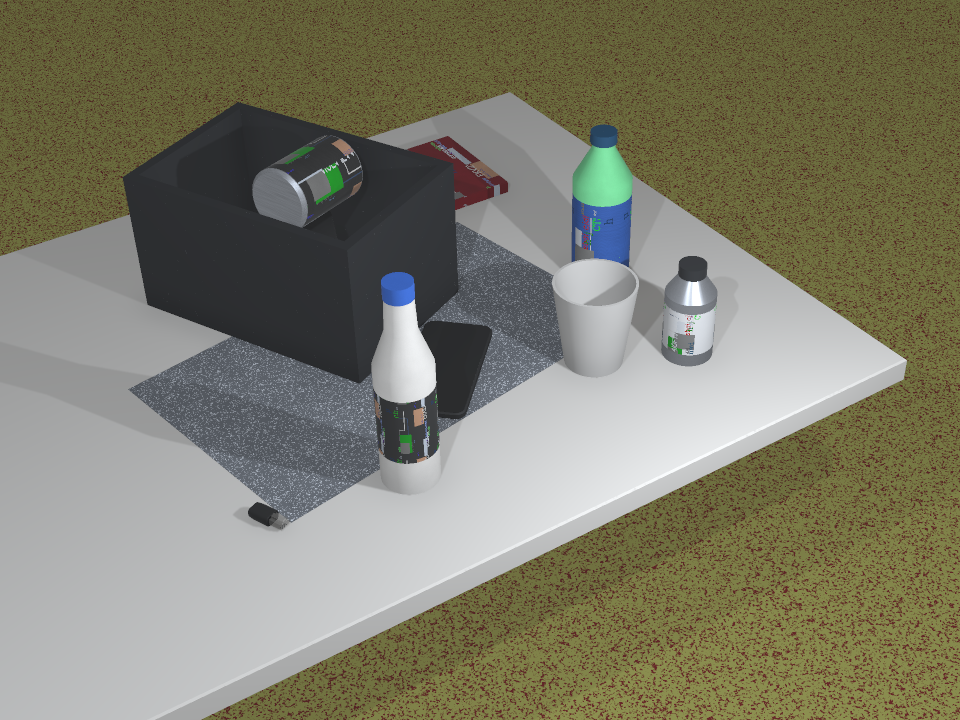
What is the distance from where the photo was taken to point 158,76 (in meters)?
3.747

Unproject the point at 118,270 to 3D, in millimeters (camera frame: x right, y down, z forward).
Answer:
(-433, -107, 1774)

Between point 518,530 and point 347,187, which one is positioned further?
point 347,187

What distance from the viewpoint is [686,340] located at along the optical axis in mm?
1576

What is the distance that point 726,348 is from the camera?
1620mm

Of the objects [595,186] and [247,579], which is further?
[595,186]

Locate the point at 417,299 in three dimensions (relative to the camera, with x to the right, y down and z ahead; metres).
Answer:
(-0.069, -0.067, 1.641)

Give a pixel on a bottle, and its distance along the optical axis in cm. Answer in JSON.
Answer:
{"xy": [689, 314], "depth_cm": 155.5}

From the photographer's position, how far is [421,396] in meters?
1.377

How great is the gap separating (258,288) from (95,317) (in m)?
0.231

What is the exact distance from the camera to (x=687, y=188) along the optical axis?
3245 millimetres

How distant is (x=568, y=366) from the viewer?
5.236 feet

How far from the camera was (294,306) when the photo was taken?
1.574m

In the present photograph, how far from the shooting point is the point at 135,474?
1.478m

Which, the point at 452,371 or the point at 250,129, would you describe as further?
the point at 250,129

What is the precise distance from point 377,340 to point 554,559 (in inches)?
33.77

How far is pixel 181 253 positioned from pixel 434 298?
28.5 centimetres

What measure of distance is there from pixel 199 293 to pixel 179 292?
0.105 ft
